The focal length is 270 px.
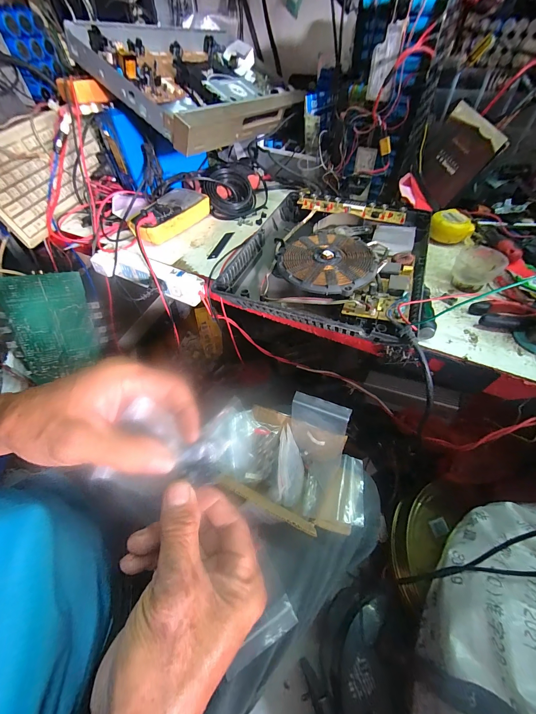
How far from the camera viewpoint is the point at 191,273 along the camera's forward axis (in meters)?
0.482

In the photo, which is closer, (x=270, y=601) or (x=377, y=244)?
(x=270, y=601)

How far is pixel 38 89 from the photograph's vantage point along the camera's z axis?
658 millimetres

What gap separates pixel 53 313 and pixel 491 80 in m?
1.008

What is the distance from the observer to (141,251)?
1.721 ft

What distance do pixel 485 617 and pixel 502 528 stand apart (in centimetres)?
11.1

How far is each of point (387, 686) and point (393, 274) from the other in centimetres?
64.6

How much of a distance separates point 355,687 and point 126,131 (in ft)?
3.522

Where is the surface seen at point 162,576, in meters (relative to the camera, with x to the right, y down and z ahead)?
(-0.063, 0.131, 0.163)

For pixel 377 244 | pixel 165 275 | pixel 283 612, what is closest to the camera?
pixel 283 612

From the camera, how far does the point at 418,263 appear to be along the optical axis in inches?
16.10

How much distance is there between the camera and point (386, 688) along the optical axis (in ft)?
1.435

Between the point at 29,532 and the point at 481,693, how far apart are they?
1.551 ft

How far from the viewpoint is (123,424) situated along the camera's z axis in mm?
206

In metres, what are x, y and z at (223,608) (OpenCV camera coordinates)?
(-0.027, 0.153, 0.167)

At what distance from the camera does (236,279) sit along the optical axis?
430mm

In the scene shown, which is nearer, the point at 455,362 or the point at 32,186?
the point at 455,362

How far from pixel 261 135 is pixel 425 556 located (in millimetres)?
899

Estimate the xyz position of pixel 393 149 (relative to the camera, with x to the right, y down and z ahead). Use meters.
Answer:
(0.238, -0.396, 0.524)

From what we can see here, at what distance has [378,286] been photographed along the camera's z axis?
1.293ft

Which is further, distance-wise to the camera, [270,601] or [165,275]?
[165,275]

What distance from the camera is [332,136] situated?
0.590 metres

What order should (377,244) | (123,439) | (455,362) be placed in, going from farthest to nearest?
1. (377,244)
2. (455,362)
3. (123,439)
